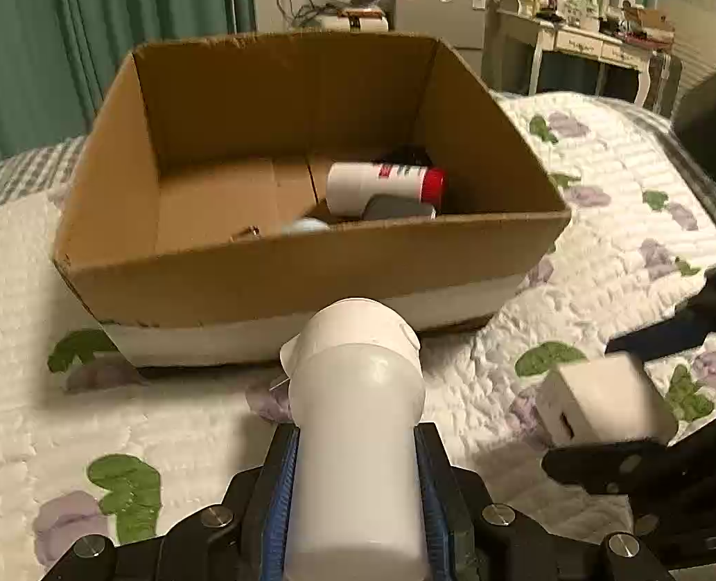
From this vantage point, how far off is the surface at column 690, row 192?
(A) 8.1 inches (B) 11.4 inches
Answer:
(B) 11.4 inches
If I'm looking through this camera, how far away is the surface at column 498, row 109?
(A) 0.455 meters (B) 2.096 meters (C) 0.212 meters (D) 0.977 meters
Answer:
(C) 0.212 meters
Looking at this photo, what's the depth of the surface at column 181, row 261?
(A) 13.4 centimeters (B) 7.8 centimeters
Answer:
(A) 13.4 centimeters
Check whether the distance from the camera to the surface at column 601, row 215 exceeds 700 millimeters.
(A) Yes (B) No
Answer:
(B) No
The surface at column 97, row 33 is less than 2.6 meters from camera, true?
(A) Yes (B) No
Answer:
(A) Yes
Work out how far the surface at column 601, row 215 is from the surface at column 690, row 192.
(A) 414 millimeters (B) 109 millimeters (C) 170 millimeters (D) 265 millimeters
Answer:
(B) 109 millimeters
